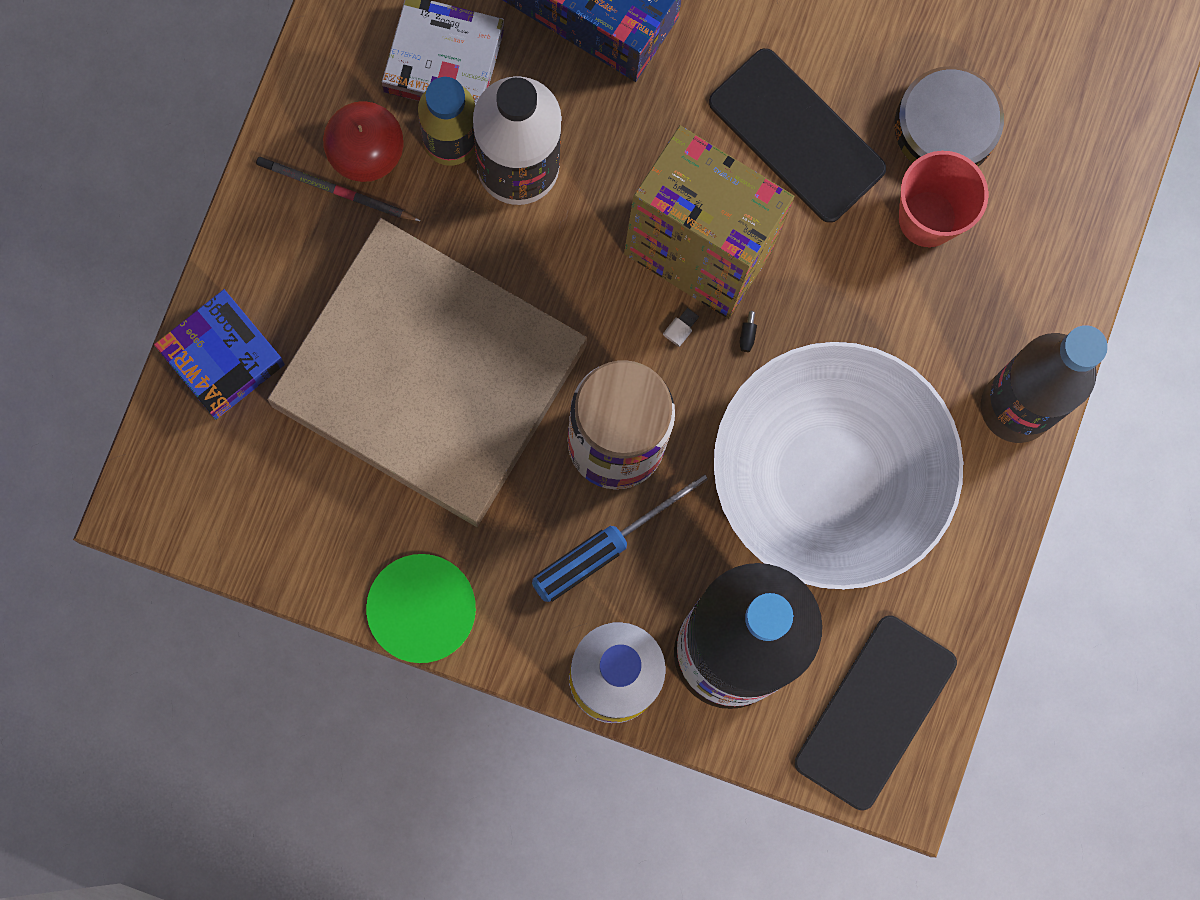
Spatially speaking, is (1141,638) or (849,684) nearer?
(849,684)

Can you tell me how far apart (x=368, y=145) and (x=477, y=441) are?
0.818ft

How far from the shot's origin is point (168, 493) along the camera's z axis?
5.928 ft

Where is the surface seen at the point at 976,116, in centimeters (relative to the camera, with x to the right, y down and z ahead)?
(30.3, -26.9, 184.2)

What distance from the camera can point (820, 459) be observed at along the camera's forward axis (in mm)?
1823

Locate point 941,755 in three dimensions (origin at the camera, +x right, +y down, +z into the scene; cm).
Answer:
(26.8, 23.9, 179.1)

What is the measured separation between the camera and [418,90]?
184.0 centimetres

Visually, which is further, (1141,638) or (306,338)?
(1141,638)

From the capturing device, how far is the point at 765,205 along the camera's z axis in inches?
66.14

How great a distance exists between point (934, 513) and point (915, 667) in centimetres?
12.3

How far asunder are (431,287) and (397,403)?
97mm

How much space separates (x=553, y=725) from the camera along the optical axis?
106.29 inches

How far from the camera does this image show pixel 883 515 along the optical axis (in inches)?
71.41

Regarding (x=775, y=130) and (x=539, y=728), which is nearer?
(x=775, y=130)

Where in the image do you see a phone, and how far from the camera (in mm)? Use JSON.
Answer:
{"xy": [875, 713], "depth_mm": 1787}

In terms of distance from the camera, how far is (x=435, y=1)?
188.1cm

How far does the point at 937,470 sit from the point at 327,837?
1.14 metres

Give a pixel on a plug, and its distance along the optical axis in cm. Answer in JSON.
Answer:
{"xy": [748, 333], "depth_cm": 183.0}

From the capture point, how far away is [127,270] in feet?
9.10
